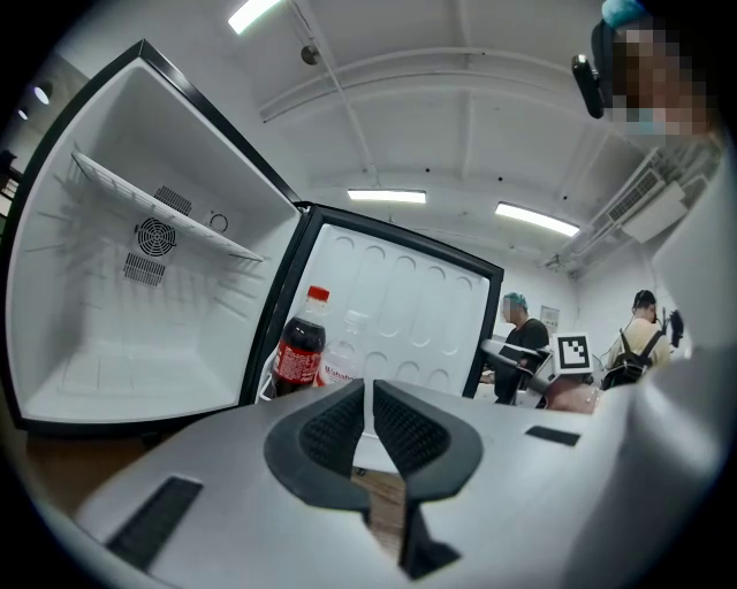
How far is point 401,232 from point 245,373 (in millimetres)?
404

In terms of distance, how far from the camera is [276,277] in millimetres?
300

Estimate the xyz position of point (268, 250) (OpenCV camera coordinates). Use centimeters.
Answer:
(-20.3, -8.9, 32.6)

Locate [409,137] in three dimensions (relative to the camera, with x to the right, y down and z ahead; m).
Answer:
(0.581, -2.175, 1.913)

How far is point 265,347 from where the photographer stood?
28.6 cm

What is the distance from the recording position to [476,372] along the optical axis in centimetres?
28.0

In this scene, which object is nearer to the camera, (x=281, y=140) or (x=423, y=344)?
(x=423, y=344)

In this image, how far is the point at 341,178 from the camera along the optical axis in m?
3.035

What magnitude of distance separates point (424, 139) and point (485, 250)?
8.205ft

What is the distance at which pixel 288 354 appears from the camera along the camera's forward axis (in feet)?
0.685

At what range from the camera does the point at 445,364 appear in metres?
0.288

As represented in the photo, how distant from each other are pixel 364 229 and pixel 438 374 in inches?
11.85

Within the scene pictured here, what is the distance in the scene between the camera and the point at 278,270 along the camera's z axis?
0.989 feet

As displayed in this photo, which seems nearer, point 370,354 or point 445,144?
point 370,354

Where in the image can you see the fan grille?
[156, 239]

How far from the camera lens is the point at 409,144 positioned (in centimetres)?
202.0

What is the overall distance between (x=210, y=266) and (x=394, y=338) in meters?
0.462
